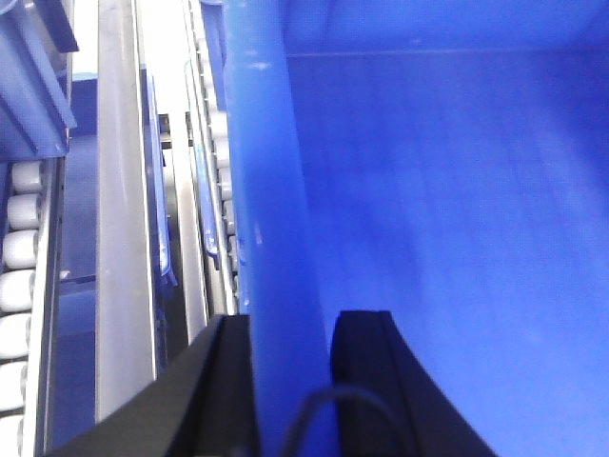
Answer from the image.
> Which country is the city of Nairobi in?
Kenya
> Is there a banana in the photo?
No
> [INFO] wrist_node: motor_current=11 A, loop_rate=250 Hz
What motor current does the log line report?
11 A
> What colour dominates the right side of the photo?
Blue
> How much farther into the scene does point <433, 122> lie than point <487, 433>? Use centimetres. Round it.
7
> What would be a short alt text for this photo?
Blue plastic surfaces beside metal rails, seen from a gripper
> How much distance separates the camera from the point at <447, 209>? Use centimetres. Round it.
29
